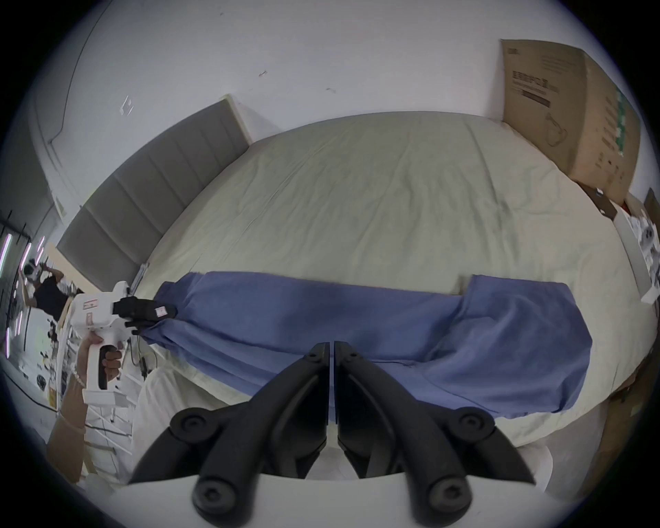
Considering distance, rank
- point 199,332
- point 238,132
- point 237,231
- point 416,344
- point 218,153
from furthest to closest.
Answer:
1. point 238,132
2. point 218,153
3. point 237,231
4. point 199,332
5. point 416,344

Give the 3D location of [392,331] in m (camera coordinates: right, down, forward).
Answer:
(0.065, 0.071, 0.191)

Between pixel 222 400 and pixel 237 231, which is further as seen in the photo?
pixel 237 231

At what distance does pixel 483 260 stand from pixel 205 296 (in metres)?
0.440

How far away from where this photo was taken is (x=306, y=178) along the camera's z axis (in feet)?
1.508

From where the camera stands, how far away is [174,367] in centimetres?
23.9

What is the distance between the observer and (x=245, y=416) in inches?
1.76

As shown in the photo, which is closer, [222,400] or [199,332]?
[222,400]

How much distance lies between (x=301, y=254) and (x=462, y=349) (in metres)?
0.254

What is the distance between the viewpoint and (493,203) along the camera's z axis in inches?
10.37

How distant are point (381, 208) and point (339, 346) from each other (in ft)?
0.913

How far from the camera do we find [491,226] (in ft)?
0.785

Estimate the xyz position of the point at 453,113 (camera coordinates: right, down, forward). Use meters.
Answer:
(0.612, -0.745, 0.639)

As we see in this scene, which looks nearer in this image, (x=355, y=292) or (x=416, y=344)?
(x=416, y=344)

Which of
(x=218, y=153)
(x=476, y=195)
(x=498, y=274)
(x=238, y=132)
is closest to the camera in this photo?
(x=498, y=274)

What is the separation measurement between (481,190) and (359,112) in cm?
84.5

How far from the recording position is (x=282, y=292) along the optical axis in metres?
0.261

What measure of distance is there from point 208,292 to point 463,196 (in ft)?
1.616

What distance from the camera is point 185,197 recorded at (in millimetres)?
678

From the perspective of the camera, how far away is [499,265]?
20.1 cm

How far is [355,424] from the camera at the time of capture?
0.223 feet

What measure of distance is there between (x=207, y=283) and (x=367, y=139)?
60.2cm

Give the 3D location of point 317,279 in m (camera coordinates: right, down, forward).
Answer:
(-0.018, 0.021, 0.272)
